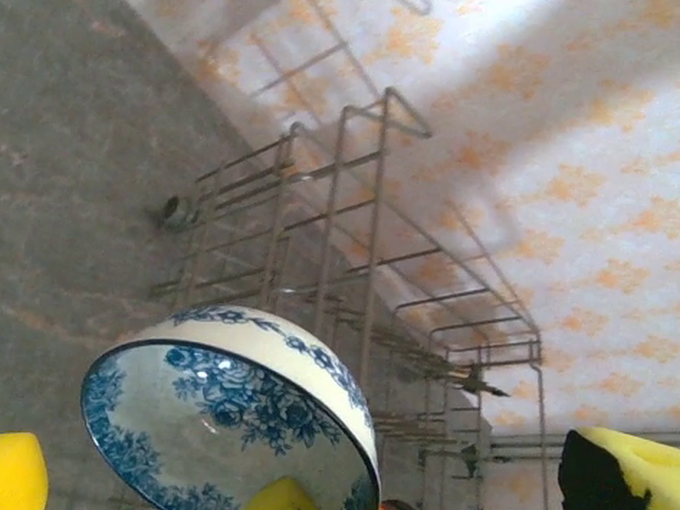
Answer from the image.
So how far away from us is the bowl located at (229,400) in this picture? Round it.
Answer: approximately 24 cm
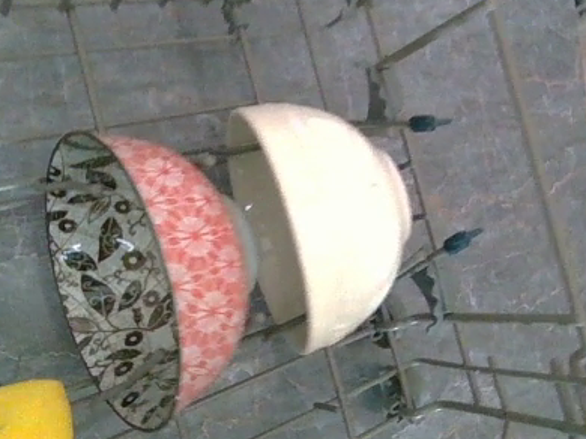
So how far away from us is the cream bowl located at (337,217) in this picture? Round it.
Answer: approximately 23 cm
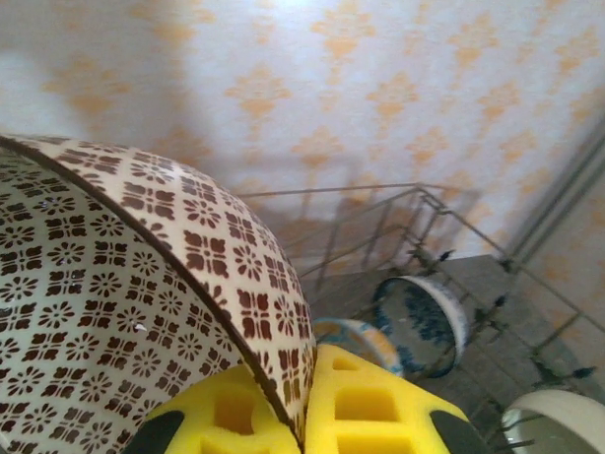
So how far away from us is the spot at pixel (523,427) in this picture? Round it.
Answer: approximately 39 cm
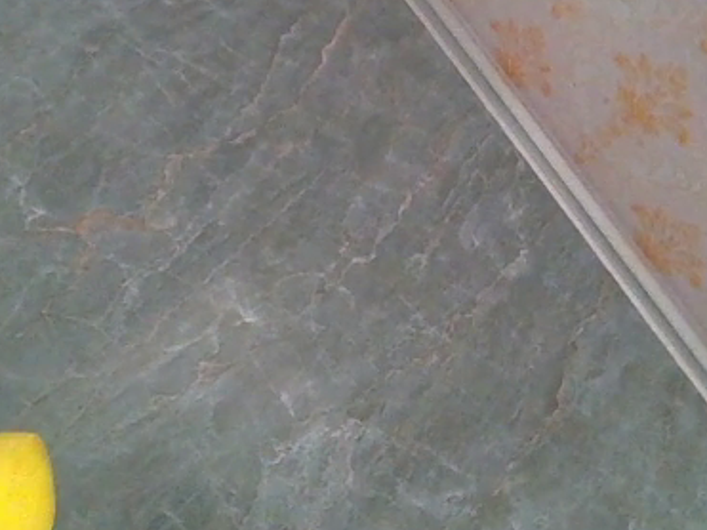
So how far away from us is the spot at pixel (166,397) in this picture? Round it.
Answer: approximately 32 cm
